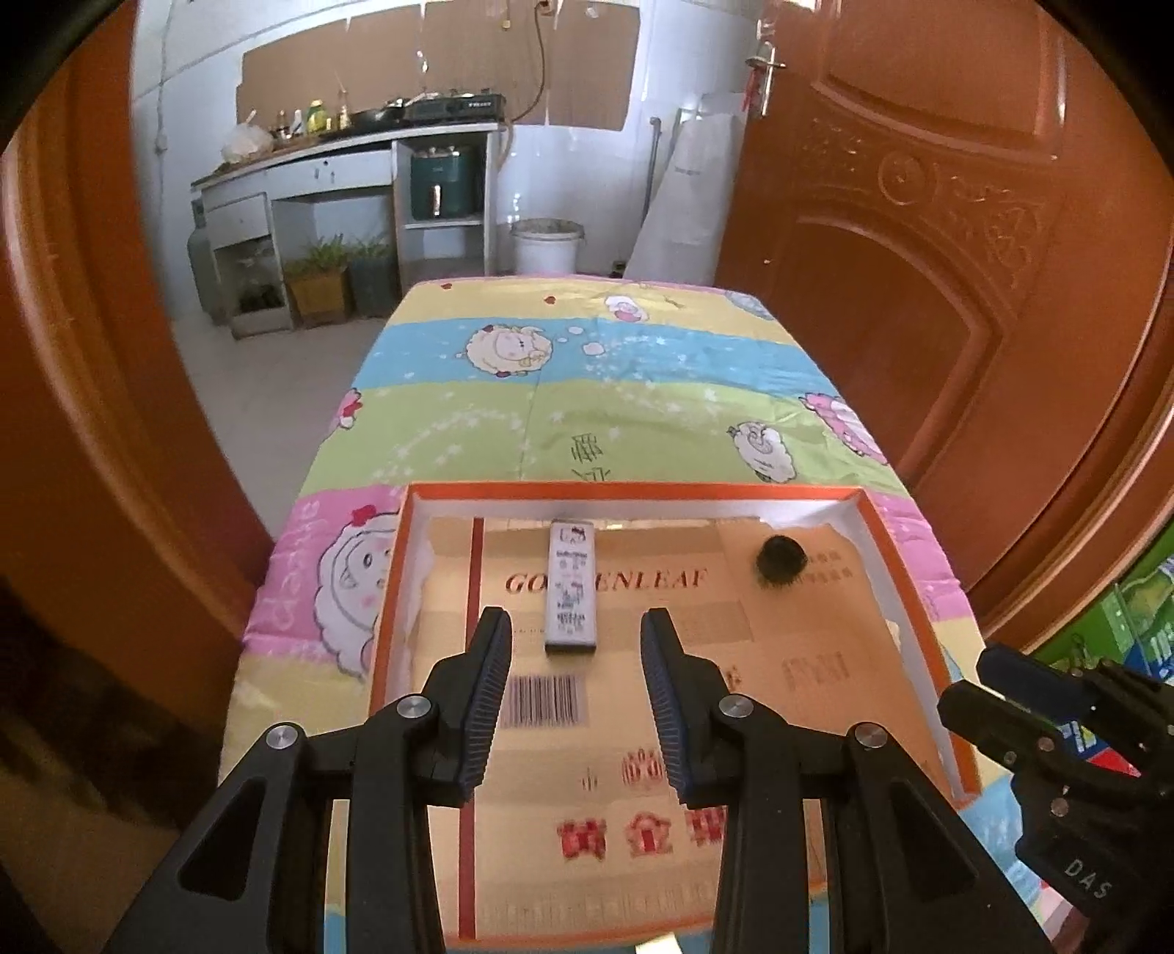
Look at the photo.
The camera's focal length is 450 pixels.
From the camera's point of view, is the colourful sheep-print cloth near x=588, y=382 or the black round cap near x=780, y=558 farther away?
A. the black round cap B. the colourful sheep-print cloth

B. the colourful sheep-print cloth

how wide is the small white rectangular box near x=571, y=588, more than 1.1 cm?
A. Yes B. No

A. Yes

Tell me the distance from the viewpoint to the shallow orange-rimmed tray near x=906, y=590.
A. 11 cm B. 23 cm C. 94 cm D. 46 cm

B. 23 cm

